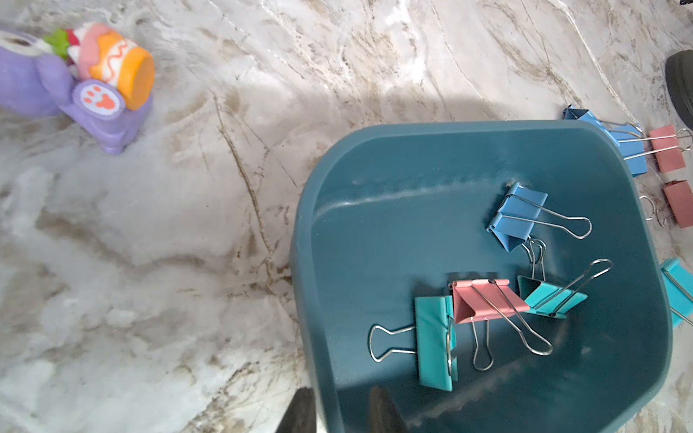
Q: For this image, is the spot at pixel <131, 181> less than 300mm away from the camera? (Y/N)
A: Y
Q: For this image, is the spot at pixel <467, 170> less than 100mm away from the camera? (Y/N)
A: N
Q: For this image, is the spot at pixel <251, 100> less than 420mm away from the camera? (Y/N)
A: Y
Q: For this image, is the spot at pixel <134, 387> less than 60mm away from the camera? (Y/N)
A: N
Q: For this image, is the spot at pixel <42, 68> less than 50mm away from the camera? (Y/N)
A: N
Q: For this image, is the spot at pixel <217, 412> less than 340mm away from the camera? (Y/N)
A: Y
